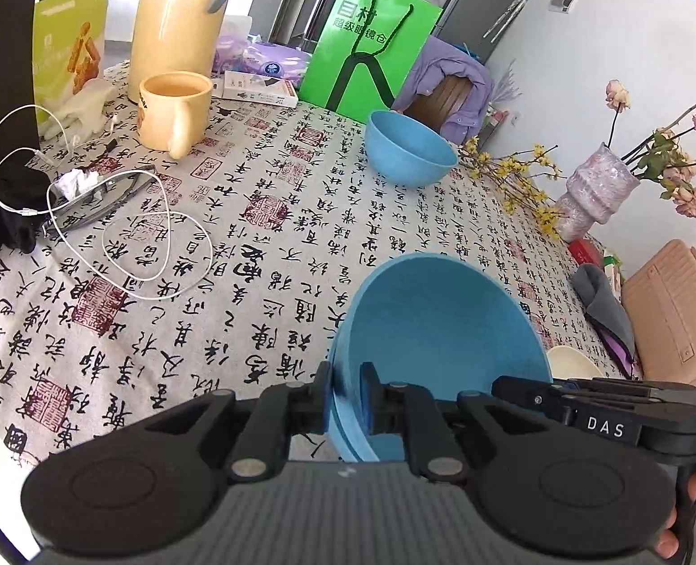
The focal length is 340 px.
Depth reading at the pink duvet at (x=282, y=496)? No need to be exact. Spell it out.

Not in frame.

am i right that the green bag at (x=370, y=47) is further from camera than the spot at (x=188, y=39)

Yep.

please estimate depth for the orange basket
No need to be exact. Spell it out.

No orange basket visible.

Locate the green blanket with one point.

Green blanket not visible.

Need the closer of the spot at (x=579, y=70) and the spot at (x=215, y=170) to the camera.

The spot at (x=215, y=170).

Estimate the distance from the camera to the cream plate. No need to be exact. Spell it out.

Three hundred forty-seven millimetres.

